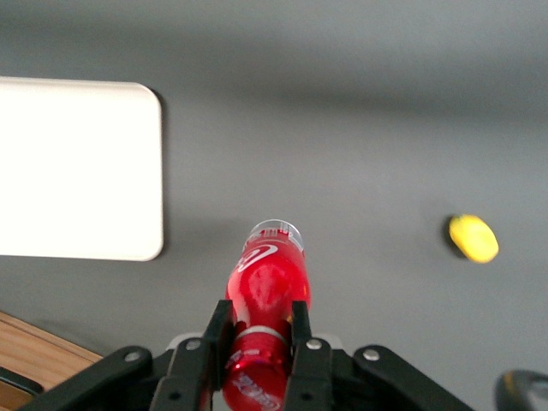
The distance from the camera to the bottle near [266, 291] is 0.16 meters.
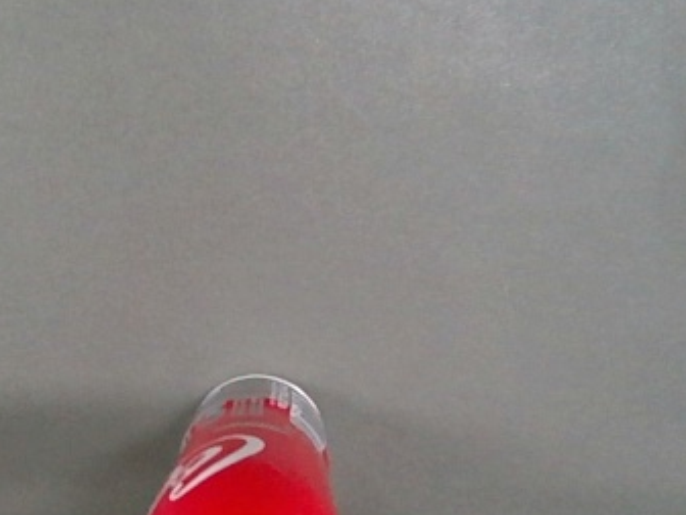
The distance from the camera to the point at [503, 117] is 0.30 meters.
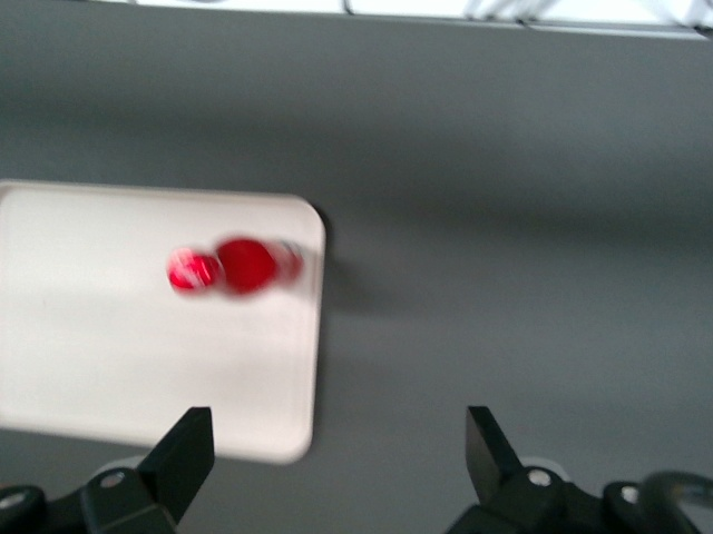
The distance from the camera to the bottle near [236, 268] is 0.31 meters.
